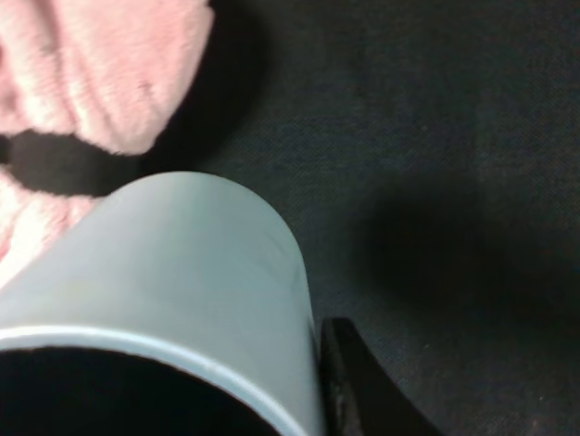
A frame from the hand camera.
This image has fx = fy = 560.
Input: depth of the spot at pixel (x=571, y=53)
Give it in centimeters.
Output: 29.6 centimeters
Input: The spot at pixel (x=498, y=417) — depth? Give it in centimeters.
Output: 31.3 centimeters
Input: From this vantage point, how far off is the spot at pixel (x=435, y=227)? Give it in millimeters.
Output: 305 millimeters
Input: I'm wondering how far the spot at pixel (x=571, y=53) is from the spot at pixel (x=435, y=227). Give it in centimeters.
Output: 11.4 centimeters
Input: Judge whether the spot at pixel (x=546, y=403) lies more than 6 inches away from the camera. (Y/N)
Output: Y
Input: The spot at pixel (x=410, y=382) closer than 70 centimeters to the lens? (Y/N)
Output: Y
